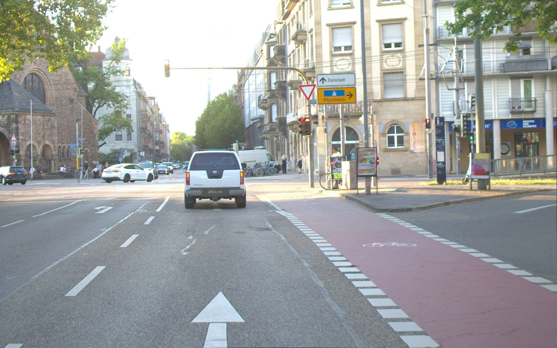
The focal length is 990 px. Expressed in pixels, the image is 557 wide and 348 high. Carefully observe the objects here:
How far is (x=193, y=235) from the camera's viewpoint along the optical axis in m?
18.8

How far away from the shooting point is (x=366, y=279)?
11884 millimetres

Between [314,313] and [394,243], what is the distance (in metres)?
7.11

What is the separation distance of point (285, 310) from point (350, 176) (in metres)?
31.0

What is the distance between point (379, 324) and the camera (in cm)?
887

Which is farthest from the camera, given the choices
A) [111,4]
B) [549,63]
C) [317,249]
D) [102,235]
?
[549,63]

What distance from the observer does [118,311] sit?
31.5 ft

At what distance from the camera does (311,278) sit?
1194 cm

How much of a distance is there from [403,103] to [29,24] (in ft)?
112

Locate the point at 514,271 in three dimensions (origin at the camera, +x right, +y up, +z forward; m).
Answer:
(2.99, -1.27, 12.48)

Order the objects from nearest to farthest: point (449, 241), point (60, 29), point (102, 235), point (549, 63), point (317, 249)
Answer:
point (317, 249) → point (449, 241) → point (102, 235) → point (60, 29) → point (549, 63)

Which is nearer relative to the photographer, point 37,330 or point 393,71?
point 37,330

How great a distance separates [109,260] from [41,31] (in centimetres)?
3598

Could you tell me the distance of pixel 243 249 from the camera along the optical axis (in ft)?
51.1

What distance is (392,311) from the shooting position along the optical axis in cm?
957

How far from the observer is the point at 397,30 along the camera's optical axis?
74469 millimetres

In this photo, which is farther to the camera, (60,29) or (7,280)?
(60,29)

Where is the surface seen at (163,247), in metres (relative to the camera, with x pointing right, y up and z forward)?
(-1.85, -1.24, 16.23)

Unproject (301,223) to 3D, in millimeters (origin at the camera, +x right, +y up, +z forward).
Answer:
(531, -1121, 21183)

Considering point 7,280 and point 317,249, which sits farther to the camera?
point 317,249

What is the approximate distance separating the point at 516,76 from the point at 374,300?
2518 inches

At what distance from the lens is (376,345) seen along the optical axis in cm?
791

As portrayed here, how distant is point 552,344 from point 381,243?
8.44 m
